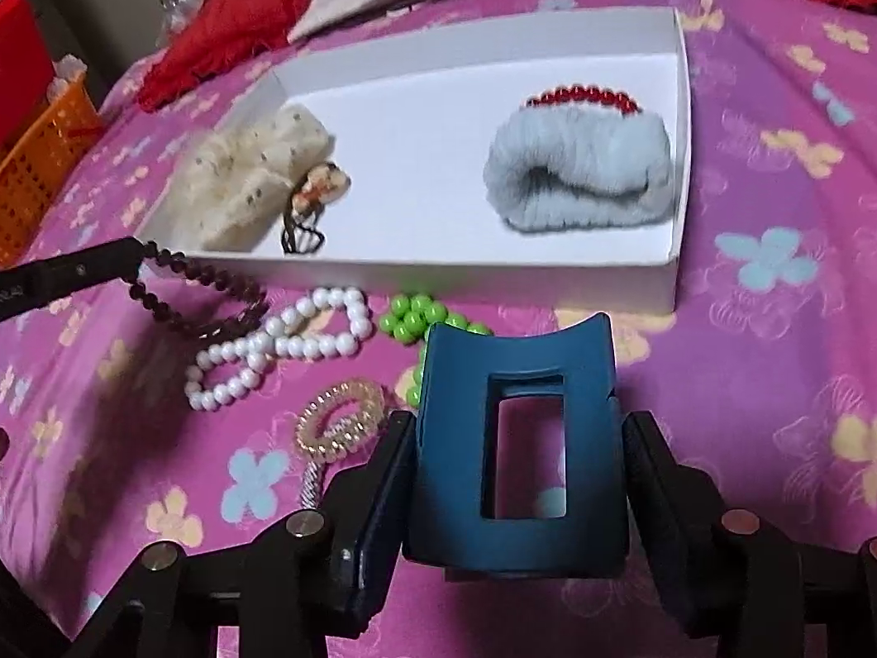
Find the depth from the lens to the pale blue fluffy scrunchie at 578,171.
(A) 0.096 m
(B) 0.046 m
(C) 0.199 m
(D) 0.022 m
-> (C) 0.199 m
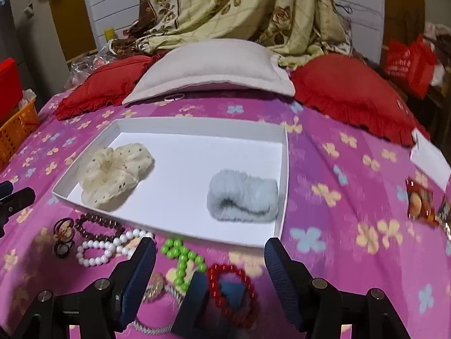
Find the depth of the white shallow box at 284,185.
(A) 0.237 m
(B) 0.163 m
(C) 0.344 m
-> (A) 0.237 m
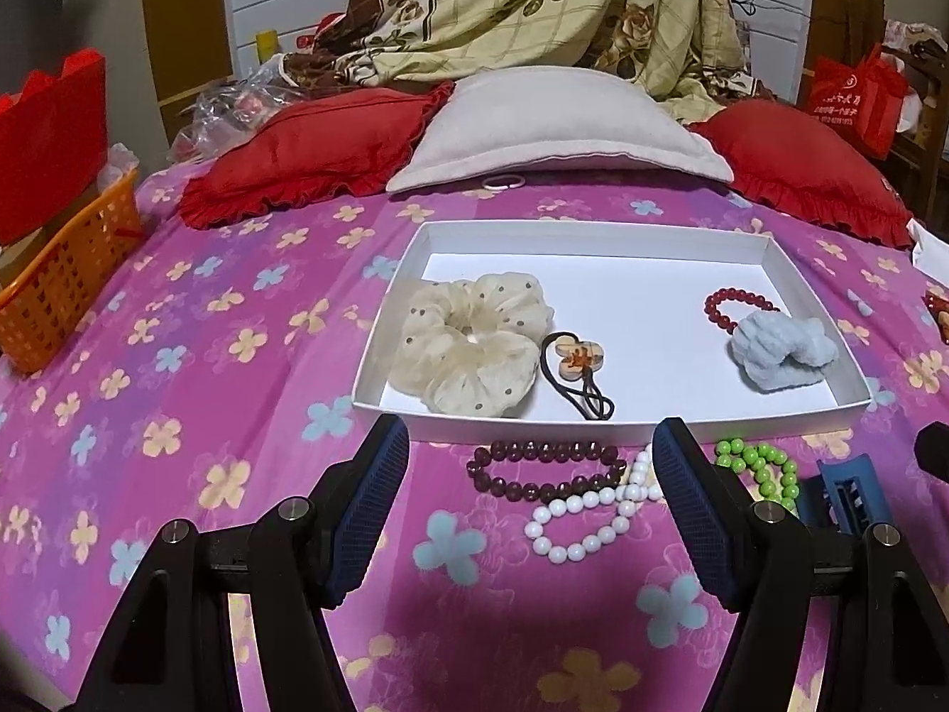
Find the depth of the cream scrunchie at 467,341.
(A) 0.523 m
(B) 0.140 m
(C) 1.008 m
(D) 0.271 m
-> (D) 0.271 m
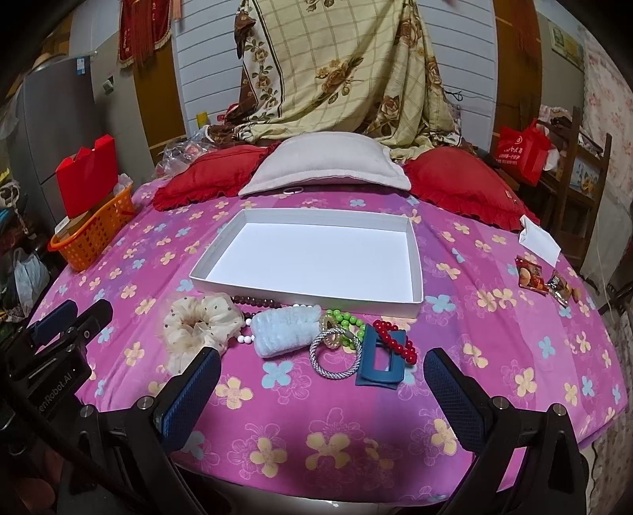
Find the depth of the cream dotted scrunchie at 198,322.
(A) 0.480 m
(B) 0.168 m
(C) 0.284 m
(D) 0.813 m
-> (C) 0.284 m
